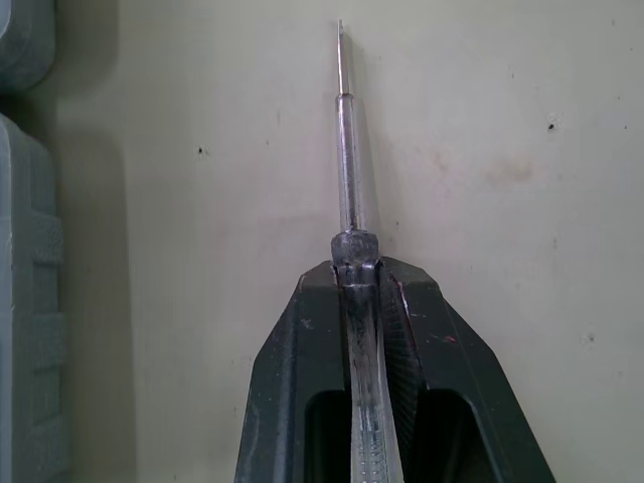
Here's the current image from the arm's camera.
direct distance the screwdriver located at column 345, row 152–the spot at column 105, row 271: 0.071 meters
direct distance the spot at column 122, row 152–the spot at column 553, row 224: 0.117 meters
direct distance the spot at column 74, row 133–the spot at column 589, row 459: 0.157 meters
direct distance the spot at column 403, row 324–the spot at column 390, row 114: 0.061 meters
